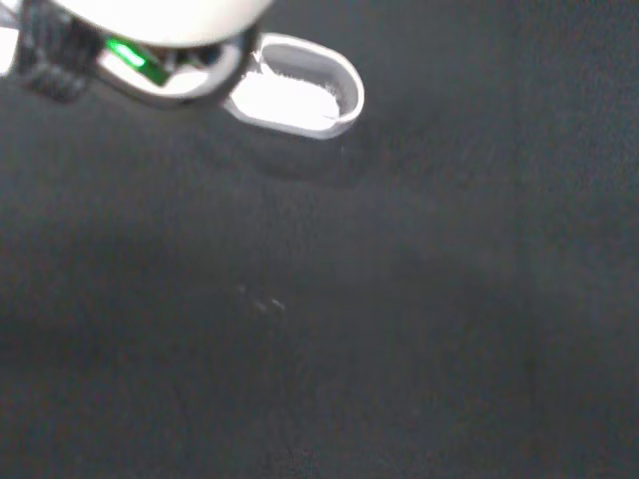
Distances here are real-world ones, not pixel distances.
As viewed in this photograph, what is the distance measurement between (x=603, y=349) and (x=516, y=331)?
1.36 inches

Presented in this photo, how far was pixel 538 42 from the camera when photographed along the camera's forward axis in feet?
0.972

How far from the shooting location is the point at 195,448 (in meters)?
0.194

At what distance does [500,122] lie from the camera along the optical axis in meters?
0.272

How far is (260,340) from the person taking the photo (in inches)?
8.35

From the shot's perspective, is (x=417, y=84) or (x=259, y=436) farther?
(x=417, y=84)

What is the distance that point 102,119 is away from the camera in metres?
0.238

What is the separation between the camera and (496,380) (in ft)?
0.726

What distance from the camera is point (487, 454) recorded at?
210mm

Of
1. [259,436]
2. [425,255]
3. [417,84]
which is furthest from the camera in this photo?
[417,84]

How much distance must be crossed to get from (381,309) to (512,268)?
58 millimetres

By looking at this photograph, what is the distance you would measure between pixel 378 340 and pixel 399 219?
0.051 m

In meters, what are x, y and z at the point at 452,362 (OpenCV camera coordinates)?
(0.047, 0.044, 0.221)

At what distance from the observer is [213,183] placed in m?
0.235

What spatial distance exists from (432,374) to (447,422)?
0.017 metres

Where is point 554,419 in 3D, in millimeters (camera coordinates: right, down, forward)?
(83, 64, 219)

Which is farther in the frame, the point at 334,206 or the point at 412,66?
the point at 412,66
